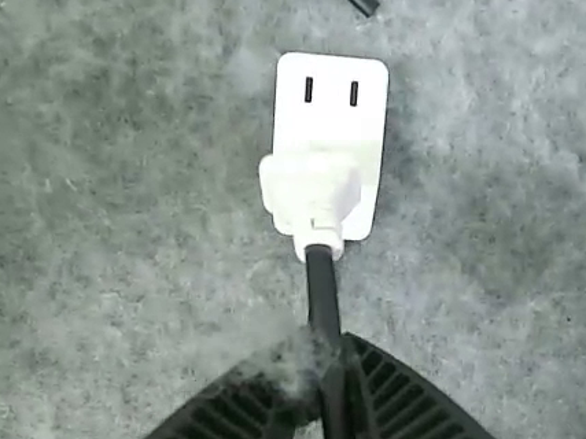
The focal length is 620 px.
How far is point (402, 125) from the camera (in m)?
0.19
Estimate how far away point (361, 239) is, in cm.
19.1
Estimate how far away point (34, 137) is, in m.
0.18
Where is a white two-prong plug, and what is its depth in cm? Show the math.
Position in the image: (320, 174)
Edge pixels: (272, 152), (380, 164)
Apparent span = sqrt((380 - 272)**2 + (164 - 152)**2) = 109 px
True span ~ 3.0 cm
Distance from the camera = focal length * true span / apparent span = 620 * 3.0 / 109 = 17.1 cm
